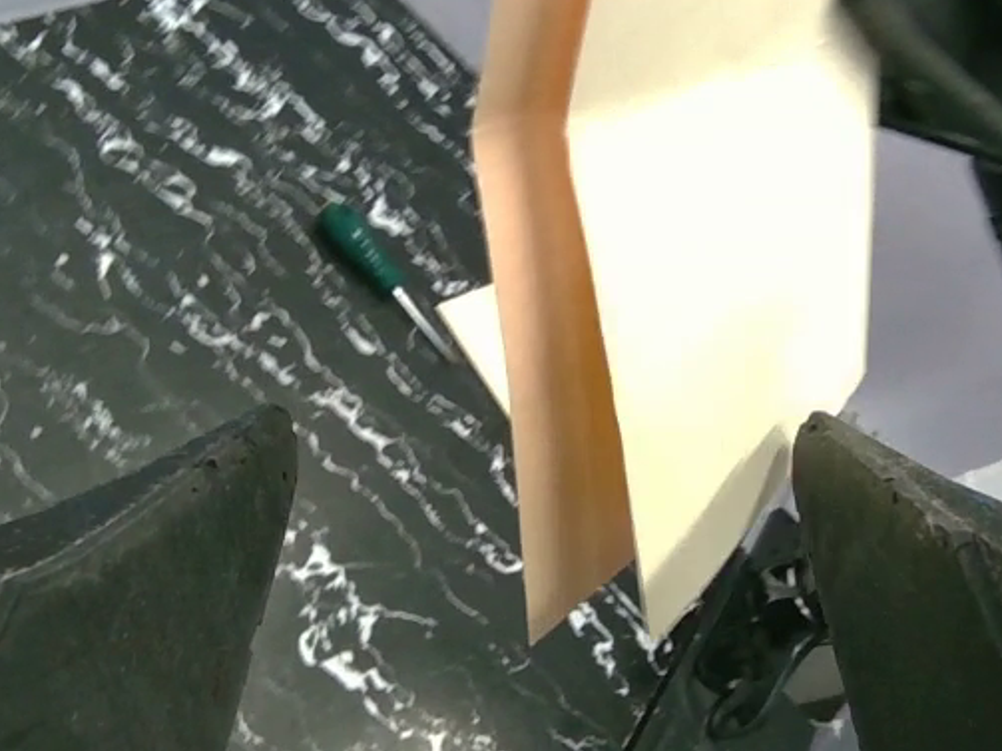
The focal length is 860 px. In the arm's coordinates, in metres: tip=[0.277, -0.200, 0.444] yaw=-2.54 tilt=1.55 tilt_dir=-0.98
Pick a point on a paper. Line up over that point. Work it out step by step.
Paper: pixel (678, 84)
Going straight down, the gripper lands at: (540, 415)
Error right in the image ~ -0.011 m (measured in the arm's xy plane; from this camera angle, the point appears right of the landing spot)
Error up in the image ~ 0.019 m
Image right, in the arm's axes = (cos(yaw), sin(yaw)) = (cos(-2.54), sin(-2.54)) = (-0.824, -0.566)
Image up, in the arm's axes = (-sin(yaw), cos(yaw)) = (0.566, -0.824)
Move = error right * image right + error up * image up = -0.011 * (-0.824, -0.566) + 0.019 * (0.566, -0.824) = (0.020, -0.009) m
Goal = tip + move = (0.277, -0.200) + (0.020, -0.009) = (0.297, -0.209) m
Length of the move = sqrt(0.020**2 + (-0.009)**2) = 0.022 m
Already lined up (within 0.02 m)? 0.022 >= 0.02, so no
